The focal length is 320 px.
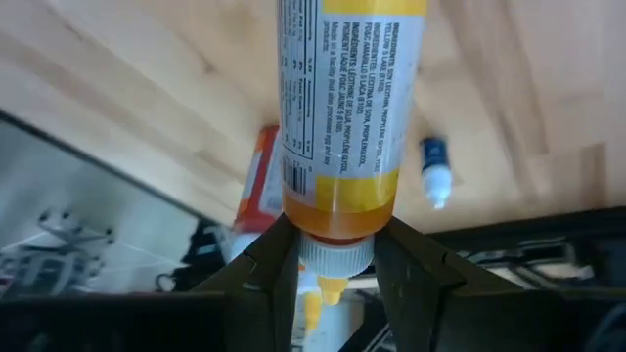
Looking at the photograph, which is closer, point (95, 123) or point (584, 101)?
point (584, 101)

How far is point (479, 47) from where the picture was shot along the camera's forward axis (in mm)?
156

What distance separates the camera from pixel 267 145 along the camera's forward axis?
0.705 ft

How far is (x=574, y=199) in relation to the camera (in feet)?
0.843

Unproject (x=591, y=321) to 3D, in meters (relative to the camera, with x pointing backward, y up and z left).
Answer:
(-0.036, -0.017, -0.032)

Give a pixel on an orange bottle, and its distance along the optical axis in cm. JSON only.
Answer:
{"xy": [344, 109], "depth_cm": 7.1}

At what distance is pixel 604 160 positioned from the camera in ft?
0.700

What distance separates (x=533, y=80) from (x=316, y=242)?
0.155 meters

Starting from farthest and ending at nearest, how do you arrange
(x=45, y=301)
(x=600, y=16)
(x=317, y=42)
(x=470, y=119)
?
(x=470, y=119)
(x=600, y=16)
(x=317, y=42)
(x=45, y=301)

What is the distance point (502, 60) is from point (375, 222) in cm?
12.8

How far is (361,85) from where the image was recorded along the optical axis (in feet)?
0.225

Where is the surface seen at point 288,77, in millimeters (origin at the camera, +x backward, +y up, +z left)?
(-76, 23, 6)

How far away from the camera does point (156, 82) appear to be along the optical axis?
0.203 meters

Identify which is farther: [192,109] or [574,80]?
[192,109]

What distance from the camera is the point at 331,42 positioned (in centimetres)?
6.5

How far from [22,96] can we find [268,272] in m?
0.275

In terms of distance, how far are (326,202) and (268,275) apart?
1.02 inches

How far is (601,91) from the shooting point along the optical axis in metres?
0.168
